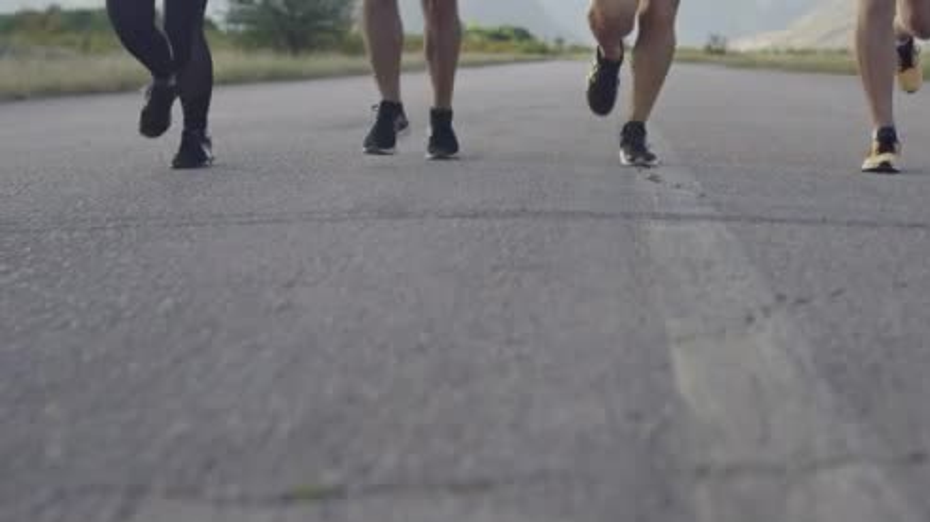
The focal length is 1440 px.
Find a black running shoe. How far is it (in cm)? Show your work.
Location: (602, 84)
Edge pixels: (600, 114), (602, 50)
Span in the image = √((602 - 600)² + (114 - 50)²) = 64 px
Real span ≈ 20.0 cm
Distance from the camera = focal length · real span / span in the image = 1440 · 20.0 / 64 = 450.0 cm
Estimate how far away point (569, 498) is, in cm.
182.0
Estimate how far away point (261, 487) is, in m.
1.858
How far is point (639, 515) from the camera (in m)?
1.784
